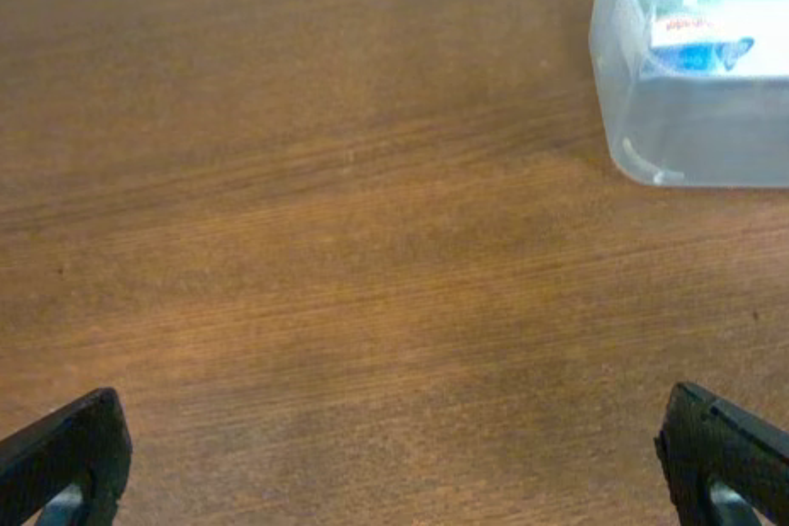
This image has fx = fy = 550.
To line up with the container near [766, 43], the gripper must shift right.
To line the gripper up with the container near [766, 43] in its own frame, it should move 16 cm to the right and 4 cm up.
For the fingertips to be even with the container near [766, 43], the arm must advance 18 cm.
